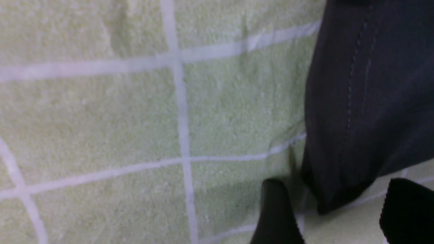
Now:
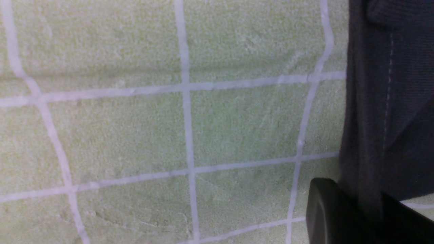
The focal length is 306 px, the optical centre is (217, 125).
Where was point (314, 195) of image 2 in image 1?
on the gripper
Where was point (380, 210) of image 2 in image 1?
on the gripper
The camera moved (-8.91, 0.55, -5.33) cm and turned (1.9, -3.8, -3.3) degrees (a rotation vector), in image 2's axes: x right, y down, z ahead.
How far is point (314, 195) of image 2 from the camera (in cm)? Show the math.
Same point in image 1: it moves with the camera, so can't triangulate
Depth by eye ≈ 10.9 cm
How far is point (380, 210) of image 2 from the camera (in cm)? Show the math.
Same point in image 1: it moves with the camera, so can't triangulate
Depth by eye ≈ 9.5 cm
